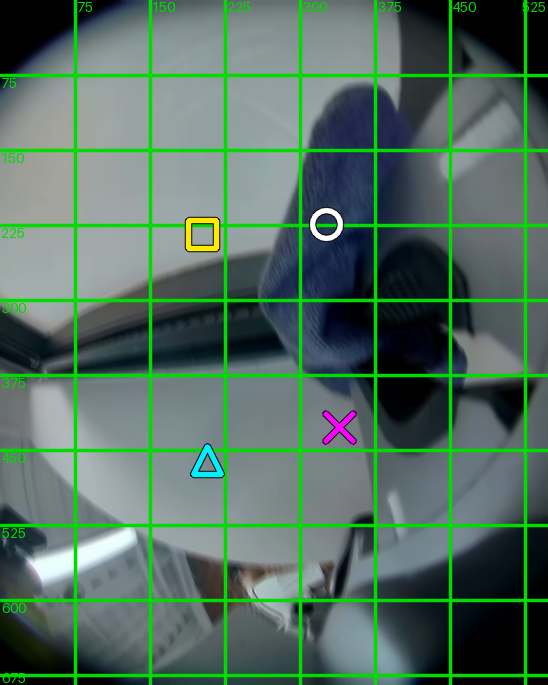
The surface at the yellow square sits thirteen centimetres from the camera.
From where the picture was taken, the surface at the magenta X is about nineteen centimetres away.
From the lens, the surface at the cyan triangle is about nineteen centimetres away.
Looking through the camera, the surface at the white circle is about six centimetres away.
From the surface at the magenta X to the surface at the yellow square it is twenty-seven centimetres.
